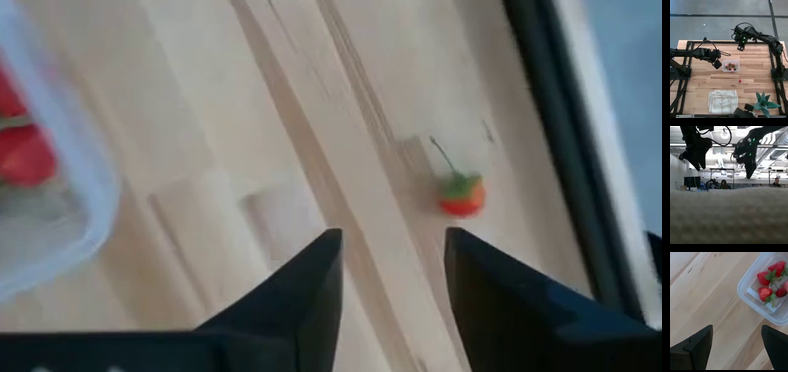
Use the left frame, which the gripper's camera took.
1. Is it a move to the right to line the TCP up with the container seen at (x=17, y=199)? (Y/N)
N.
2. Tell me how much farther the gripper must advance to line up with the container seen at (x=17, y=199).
Approx. 11.8 cm.
